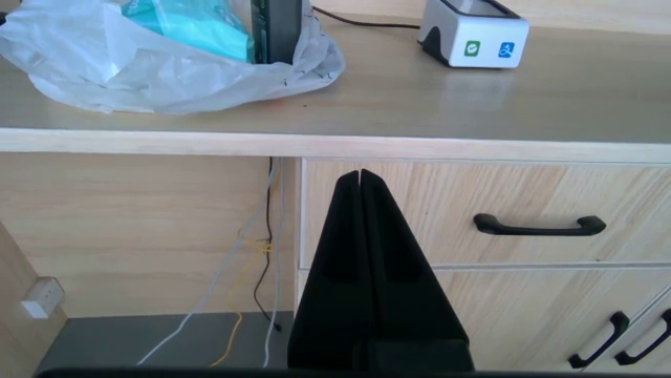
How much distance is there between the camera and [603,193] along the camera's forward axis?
0.321 m

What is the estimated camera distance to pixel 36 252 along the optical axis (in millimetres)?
916

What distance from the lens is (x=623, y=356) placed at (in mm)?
501

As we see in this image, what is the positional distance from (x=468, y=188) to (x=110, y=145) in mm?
289

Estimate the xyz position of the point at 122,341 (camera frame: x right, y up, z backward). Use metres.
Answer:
(-0.641, -0.436, -1.059)

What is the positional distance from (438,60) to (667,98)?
0.233 m

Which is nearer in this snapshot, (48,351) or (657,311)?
(657,311)

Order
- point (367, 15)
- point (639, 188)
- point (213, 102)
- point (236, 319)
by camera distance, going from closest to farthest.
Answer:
point (213, 102), point (639, 188), point (367, 15), point (236, 319)

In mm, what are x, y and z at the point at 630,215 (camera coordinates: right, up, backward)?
(301, -16, -343)

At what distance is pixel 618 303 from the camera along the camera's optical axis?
1.445 ft

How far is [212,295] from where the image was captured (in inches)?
42.99

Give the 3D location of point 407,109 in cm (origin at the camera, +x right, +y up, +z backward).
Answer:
(6.6, 7.8, -29.9)

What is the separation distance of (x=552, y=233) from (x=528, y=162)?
8.5 centimetres

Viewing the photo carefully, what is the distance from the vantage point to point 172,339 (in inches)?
42.18

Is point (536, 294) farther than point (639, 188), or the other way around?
point (536, 294)

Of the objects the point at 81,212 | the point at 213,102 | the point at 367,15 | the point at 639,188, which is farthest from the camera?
the point at 81,212

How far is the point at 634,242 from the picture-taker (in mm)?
368

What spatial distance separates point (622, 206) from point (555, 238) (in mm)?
66

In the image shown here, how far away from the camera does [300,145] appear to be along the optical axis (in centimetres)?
26.2

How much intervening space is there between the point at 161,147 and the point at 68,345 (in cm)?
113.4

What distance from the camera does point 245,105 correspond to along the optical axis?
0.284 m

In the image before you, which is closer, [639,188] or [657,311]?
[639,188]

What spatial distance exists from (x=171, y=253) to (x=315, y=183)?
2.666 ft
